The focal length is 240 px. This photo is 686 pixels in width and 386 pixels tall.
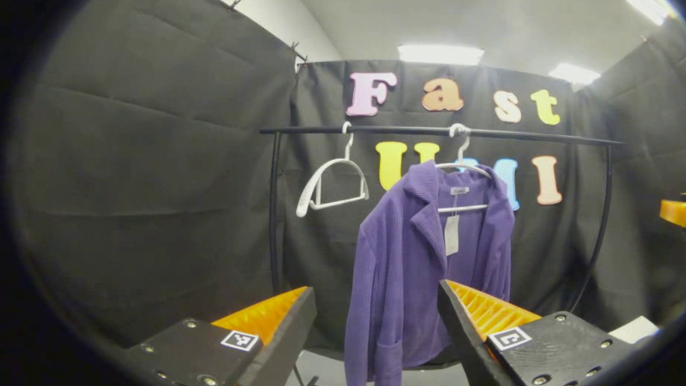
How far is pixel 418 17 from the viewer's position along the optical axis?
6.518 feet

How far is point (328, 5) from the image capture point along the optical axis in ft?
6.266

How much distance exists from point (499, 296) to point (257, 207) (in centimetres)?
108.1

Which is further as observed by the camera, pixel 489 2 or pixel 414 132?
pixel 489 2

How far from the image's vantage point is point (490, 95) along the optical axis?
1104 millimetres

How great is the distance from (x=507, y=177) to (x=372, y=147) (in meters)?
0.766

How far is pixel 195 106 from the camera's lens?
77.5 centimetres

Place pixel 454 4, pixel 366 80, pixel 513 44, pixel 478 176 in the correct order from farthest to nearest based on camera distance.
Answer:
pixel 513 44 → pixel 454 4 → pixel 366 80 → pixel 478 176

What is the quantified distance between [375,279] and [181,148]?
0.838 m

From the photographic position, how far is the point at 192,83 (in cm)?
73.3

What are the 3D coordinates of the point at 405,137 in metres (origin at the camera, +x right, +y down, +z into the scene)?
(0.340, -0.344, 1.232)

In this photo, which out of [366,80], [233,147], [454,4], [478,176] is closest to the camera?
[478,176]

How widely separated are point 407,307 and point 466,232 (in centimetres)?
22.8

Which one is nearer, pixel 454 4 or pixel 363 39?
pixel 454 4

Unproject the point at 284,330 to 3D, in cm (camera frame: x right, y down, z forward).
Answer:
(-3.0, 7.6, 9.6)

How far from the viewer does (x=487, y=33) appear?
1942mm

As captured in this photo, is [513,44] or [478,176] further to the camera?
[513,44]

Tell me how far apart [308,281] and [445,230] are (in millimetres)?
946

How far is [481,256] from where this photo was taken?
0.476 metres

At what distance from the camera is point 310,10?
6.544 feet

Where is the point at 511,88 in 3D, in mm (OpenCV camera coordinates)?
(1035, -711, 1064)

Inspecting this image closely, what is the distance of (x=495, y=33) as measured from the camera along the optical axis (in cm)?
187.9

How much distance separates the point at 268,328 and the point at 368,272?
297 millimetres
